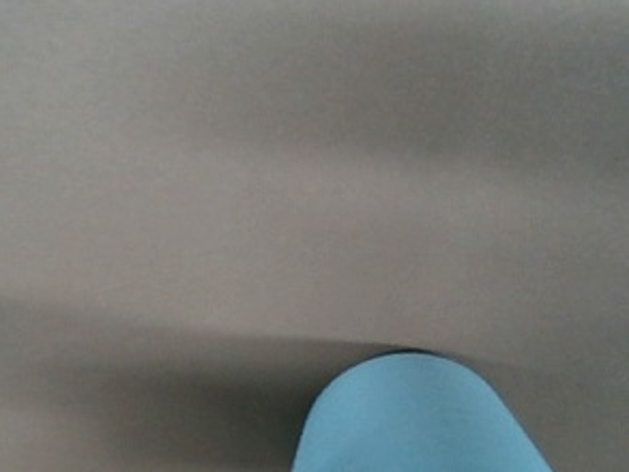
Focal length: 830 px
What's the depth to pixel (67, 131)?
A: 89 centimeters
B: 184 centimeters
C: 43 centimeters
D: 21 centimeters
D: 21 centimeters

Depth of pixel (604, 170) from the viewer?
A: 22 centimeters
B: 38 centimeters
A: 22 centimeters

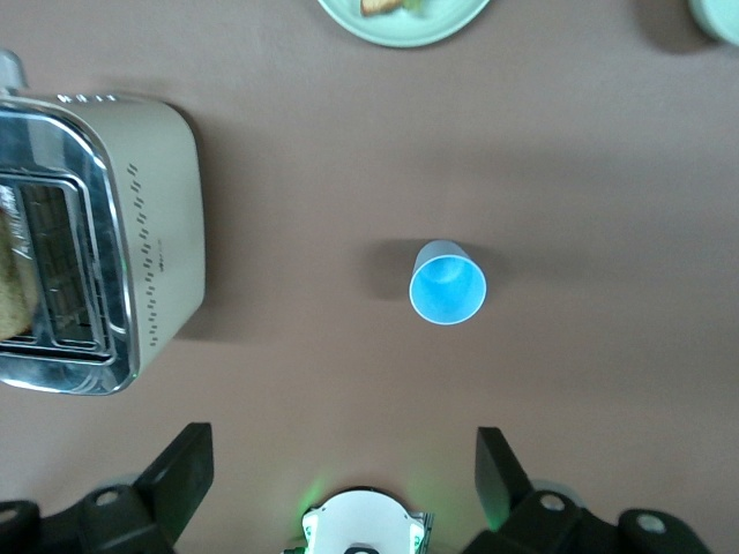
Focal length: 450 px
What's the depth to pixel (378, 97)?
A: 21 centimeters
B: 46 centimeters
B: 46 centimeters

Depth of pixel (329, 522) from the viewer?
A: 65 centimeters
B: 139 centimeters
A: 65 centimeters

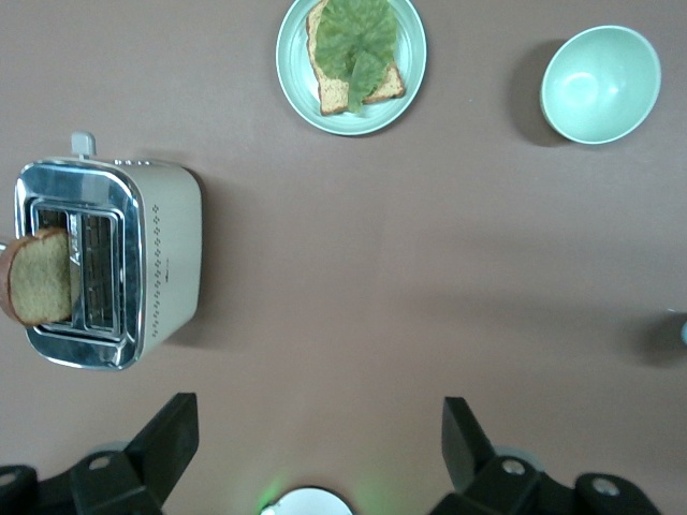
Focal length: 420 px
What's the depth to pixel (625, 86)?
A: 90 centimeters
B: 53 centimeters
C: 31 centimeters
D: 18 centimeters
B: 53 centimeters

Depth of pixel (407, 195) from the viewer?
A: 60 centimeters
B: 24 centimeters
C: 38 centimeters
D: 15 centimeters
A: 60 centimeters

